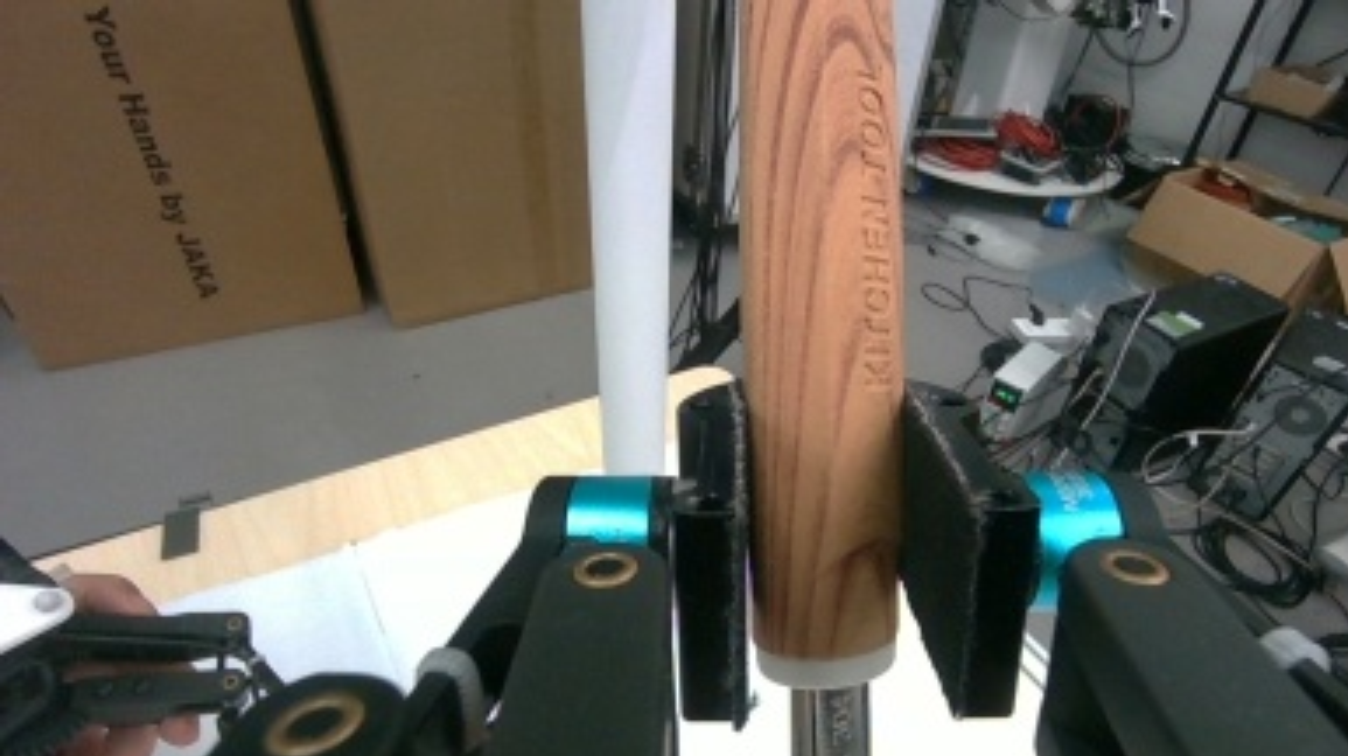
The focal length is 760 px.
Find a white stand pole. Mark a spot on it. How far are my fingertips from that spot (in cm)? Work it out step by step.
Where the fingertips would meet: at (801, 463), depth ≈ 11.2 cm
White stand pole: at (628, 225), depth ≈ 17.1 cm
Forward = object depth - fingertip depth = 17.1 - 11.2 = 5.9 cm
Right of the fingertips ≈ -3.4 cm
Down from the fingertips ≈ -5.0 cm
Straight-line distance = sqrt(forward^2 + right^2 + down^2) = sqrt(5.9^2 + (-3.4)^2 + (-5.0)^2) = 8.4 cm
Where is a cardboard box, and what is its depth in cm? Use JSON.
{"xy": [148, 166], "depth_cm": 144.7}
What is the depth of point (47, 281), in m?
1.470
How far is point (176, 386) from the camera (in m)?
1.583
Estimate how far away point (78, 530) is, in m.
1.282
